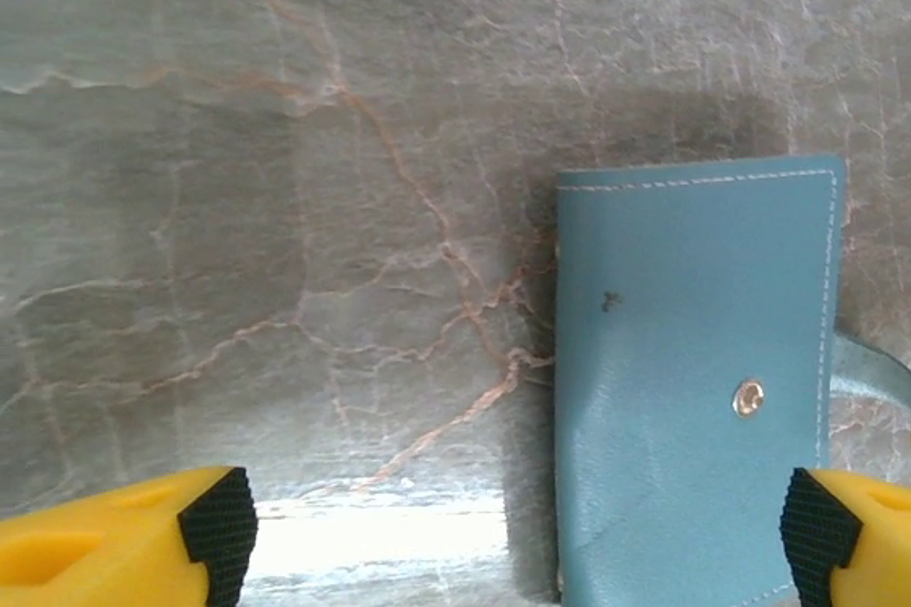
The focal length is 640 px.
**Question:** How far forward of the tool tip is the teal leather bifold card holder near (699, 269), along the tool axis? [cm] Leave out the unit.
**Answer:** 5

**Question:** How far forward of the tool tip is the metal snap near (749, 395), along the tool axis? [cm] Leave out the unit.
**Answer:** 5

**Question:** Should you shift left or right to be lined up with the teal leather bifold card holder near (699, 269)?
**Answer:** right

